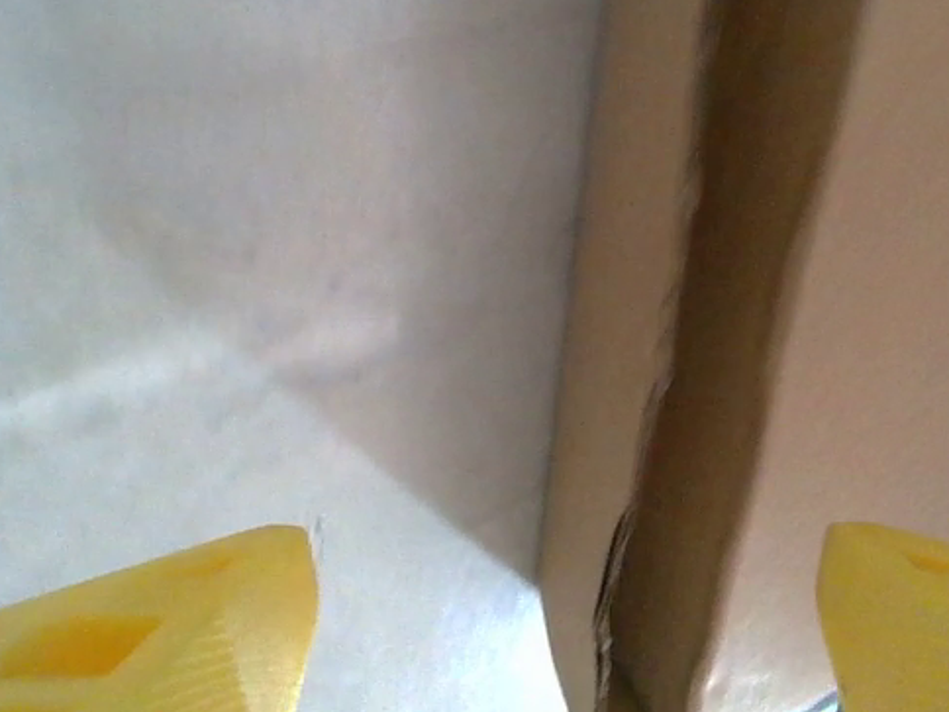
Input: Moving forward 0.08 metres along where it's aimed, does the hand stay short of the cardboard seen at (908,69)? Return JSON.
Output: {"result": false}
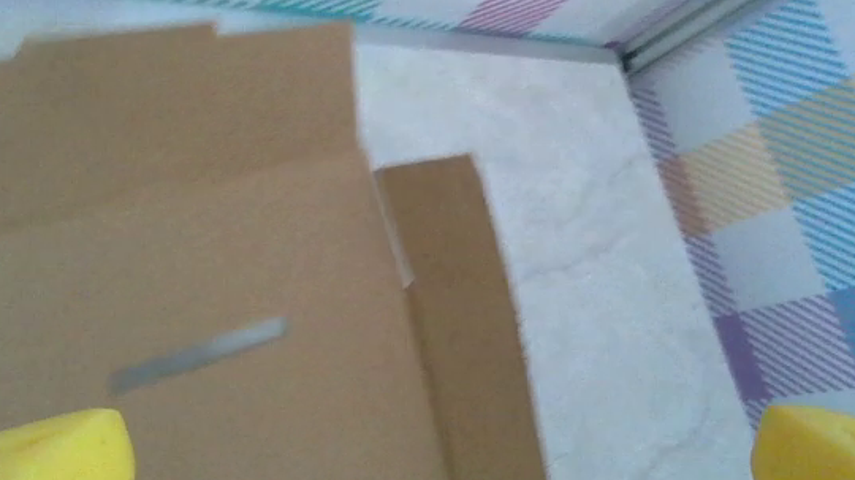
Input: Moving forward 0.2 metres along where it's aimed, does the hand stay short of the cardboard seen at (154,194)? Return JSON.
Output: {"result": false}
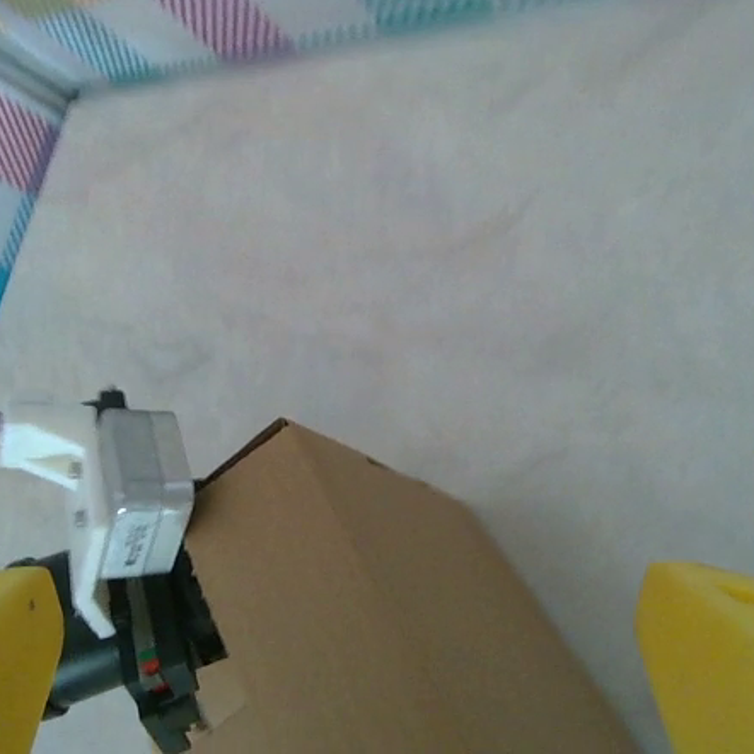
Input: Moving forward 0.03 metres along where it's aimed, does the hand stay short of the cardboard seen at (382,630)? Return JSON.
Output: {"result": true}
